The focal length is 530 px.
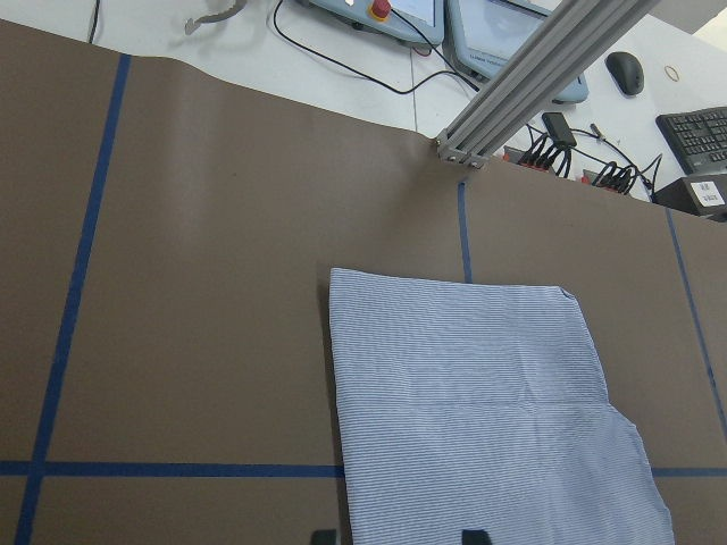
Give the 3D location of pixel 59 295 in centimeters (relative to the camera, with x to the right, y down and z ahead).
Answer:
(-24.9, 1.6, 43.1)

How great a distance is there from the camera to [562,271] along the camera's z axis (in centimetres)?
68.9

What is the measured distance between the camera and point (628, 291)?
0.729 m

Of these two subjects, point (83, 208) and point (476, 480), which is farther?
point (476, 480)

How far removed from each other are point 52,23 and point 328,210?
416mm

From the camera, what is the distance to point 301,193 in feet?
1.858

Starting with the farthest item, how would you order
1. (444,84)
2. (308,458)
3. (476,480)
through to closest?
1. (444,84)
2. (476,480)
3. (308,458)

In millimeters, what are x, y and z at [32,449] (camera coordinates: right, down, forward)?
(-243, 127, 385)

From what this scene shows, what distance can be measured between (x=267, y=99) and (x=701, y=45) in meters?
1.336

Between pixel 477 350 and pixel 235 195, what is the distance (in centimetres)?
30.5

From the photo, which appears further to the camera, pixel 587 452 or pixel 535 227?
pixel 535 227

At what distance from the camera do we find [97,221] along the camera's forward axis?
466 mm

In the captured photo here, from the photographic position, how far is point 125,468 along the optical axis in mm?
404

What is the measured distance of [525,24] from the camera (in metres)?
1.010

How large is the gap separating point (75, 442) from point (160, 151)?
10.81 inches

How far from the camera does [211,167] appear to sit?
1.749 ft

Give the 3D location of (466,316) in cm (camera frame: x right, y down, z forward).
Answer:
(11.4, 4.5, 59.0)

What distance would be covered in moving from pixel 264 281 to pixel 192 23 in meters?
0.402

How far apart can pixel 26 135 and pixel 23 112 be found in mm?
24

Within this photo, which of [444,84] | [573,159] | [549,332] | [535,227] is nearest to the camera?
[549,332]

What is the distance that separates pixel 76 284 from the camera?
44.0cm

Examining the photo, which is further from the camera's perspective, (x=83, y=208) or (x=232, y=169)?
(x=232, y=169)

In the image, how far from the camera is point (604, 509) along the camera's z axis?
1.861 ft
